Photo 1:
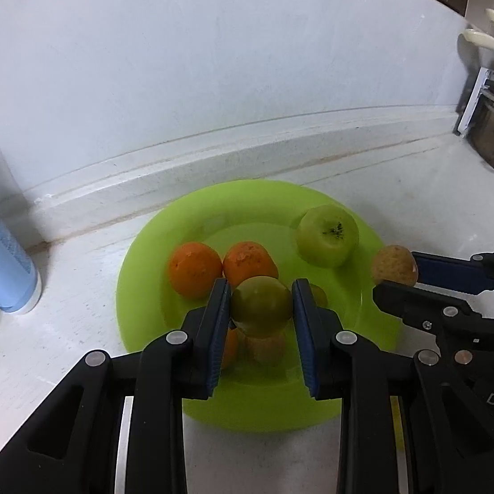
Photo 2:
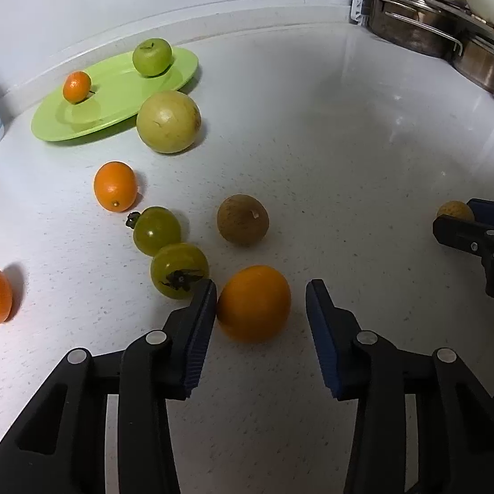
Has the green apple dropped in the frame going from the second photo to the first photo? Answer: yes
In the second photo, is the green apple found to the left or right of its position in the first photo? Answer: left
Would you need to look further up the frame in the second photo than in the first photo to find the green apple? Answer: yes
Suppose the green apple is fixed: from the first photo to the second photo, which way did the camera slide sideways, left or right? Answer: right
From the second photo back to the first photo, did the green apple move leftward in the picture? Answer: no
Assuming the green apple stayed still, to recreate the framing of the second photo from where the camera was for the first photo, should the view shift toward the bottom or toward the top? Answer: toward the bottom
